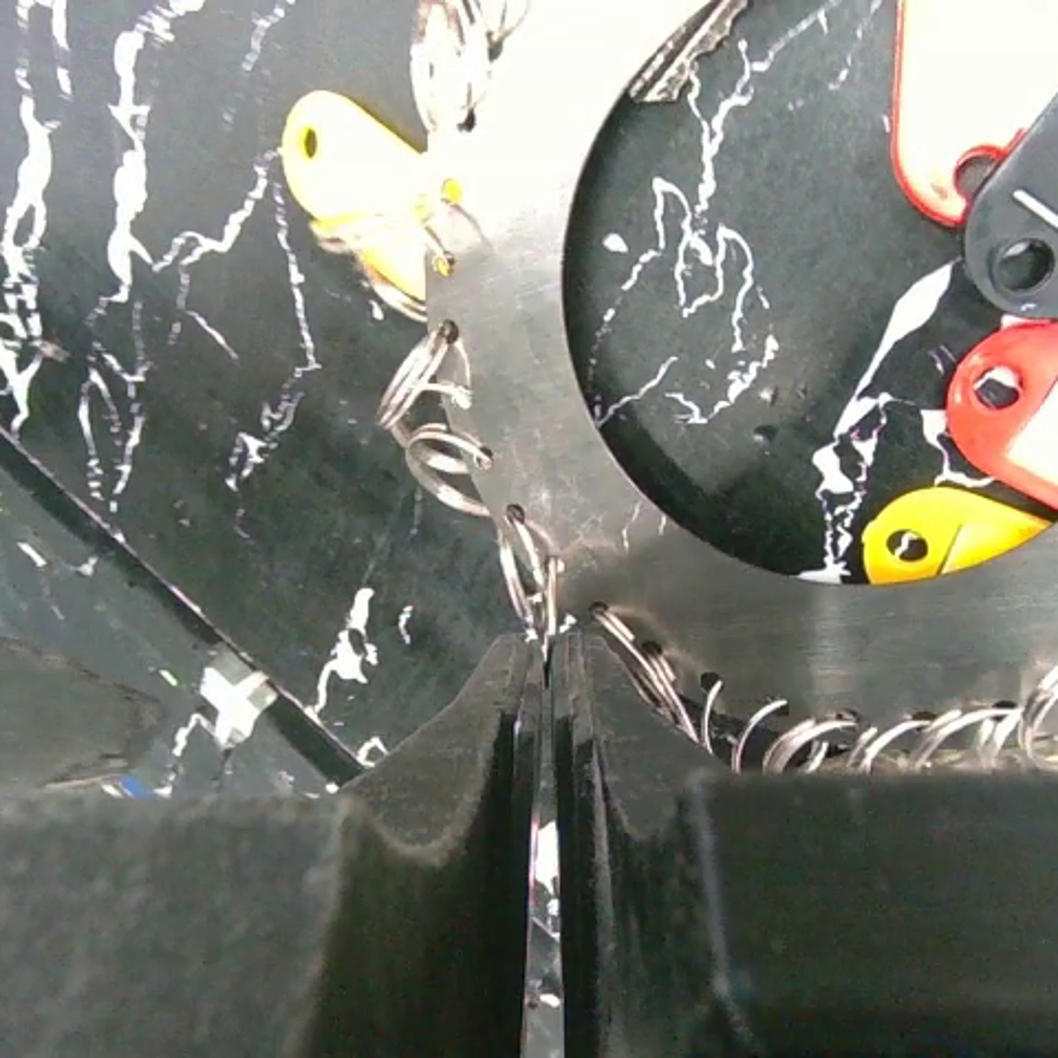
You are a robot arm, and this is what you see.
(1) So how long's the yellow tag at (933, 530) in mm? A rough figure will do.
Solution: That's around 22 mm.
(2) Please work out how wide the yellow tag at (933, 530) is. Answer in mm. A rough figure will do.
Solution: 12 mm, roughly.
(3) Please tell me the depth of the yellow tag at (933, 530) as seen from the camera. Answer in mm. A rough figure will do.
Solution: Close to 131 mm.
